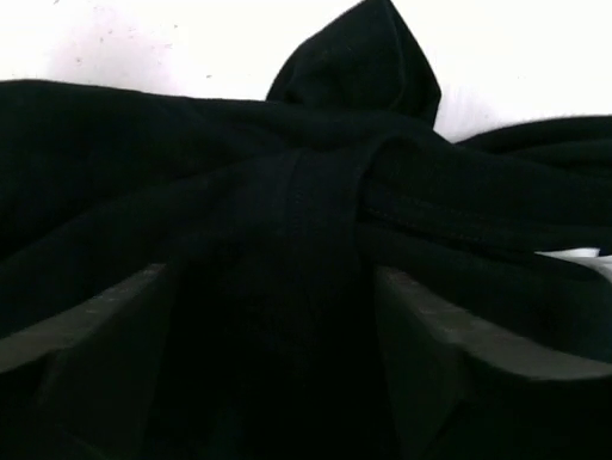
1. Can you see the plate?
No
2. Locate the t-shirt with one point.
x=308, y=206
